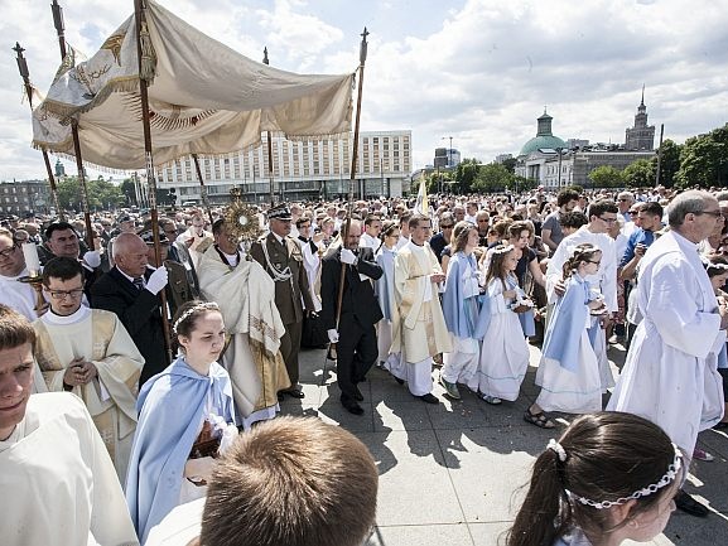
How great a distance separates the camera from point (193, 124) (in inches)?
217

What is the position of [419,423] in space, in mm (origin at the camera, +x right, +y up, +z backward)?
(597, -1627, -4806)

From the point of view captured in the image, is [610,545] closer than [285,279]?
Yes

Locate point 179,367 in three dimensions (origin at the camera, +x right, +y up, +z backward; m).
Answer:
(-1.10, -0.56, -2.59)

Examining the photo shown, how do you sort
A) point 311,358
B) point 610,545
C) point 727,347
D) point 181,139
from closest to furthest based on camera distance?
point 610,545, point 727,347, point 181,139, point 311,358

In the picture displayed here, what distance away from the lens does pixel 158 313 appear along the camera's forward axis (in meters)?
3.99

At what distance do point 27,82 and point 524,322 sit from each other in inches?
258

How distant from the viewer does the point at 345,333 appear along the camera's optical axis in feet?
17.1

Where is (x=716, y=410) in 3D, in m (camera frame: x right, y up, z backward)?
(3.00, -1.18, -3.89)

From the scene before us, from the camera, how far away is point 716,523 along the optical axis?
3.20 metres

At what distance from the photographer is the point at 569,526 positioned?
60.6 inches

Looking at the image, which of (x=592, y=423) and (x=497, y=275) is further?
(x=497, y=275)

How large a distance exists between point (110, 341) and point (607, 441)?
3.07 meters

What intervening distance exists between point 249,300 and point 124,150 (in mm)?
3331

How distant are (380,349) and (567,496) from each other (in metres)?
4.77

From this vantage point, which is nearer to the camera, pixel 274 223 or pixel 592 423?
pixel 592 423

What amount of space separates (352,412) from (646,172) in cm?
8616

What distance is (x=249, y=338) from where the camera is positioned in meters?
4.49

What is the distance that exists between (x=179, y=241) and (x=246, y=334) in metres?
2.55

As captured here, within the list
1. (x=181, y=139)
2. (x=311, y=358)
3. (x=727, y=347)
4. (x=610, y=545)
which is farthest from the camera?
(x=311, y=358)

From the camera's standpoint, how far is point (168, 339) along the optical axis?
3749mm

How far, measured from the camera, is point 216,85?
371 centimetres

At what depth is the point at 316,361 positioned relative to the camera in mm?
6864
